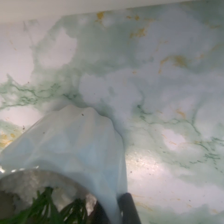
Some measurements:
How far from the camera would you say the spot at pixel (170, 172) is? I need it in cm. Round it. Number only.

16

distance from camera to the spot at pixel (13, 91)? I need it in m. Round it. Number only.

0.15

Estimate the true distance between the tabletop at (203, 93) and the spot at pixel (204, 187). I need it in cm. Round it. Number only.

9

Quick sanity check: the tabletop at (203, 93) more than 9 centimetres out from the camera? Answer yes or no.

Yes.

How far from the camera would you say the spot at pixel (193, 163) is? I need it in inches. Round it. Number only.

6

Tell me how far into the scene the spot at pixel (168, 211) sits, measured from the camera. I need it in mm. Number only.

165

